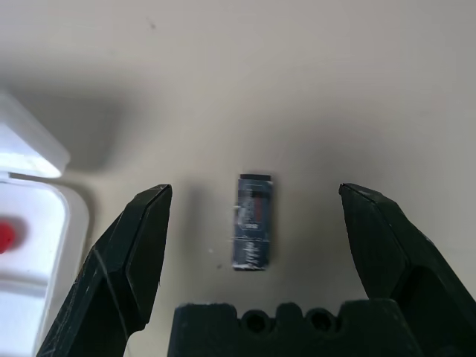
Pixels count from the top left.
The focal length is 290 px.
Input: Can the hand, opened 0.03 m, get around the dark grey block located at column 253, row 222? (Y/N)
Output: Y
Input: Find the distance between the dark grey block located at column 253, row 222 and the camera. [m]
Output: 0.127 m
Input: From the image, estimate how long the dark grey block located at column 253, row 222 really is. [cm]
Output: 4.1 cm
